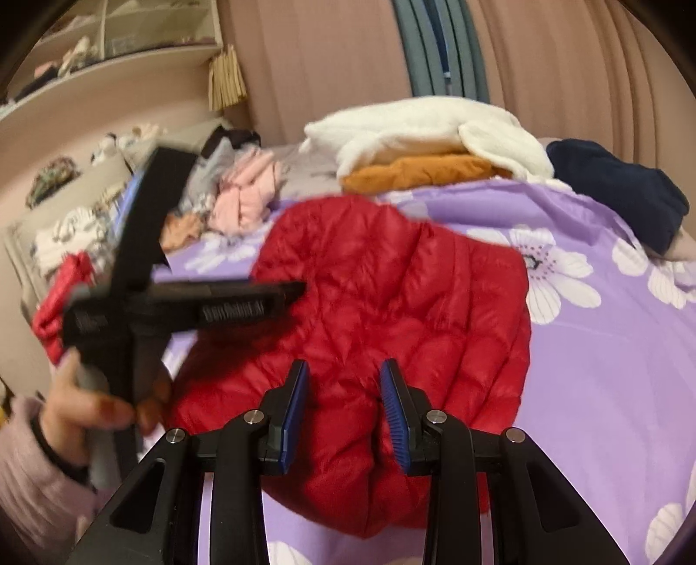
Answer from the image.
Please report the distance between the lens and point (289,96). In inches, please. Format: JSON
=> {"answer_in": 42.5}
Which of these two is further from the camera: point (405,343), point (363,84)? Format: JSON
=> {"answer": "point (363,84)"}
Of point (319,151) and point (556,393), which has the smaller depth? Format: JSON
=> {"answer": "point (556,393)"}
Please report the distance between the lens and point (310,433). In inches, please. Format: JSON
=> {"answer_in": 3.8}
